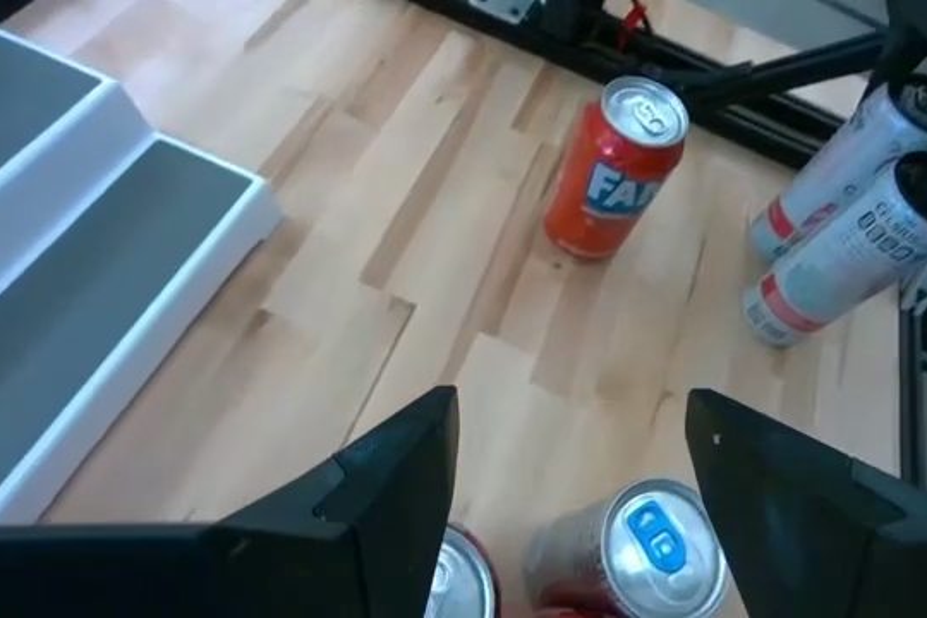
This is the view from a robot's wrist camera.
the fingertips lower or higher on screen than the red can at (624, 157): lower
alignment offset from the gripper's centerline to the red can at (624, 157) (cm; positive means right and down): [4.7, -3.1]
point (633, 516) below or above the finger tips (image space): below
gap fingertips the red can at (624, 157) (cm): 24.1
